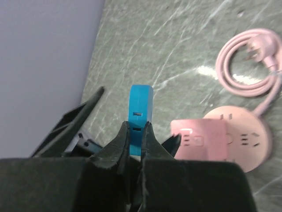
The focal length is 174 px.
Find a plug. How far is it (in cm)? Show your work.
Location: (140, 106)
Endpoints: (127, 119), (151, 120)
Size in the image = √((151 - 127)² + (120 - 119)²) = 24 px
Real size ≈ 2.1 cm
Distance from the camera = focal length · real size / size in the image = 174 · 2.1 / 24 = 15.2 cm
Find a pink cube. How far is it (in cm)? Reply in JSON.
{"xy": [198, 139], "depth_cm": 22.7}
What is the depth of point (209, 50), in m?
0.322
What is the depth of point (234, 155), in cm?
24.9
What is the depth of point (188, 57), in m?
0.353
